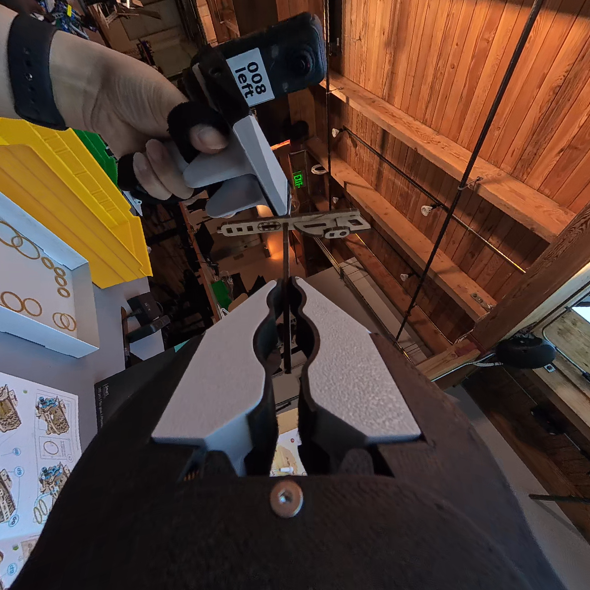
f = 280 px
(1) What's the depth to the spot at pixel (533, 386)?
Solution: 310.8 cm
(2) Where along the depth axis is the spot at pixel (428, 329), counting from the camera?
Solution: 435.5 cm
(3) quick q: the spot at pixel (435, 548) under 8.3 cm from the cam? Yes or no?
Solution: yes
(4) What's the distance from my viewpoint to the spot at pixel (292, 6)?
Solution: 398.9 cm
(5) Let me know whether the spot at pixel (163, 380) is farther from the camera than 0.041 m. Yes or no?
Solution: yes
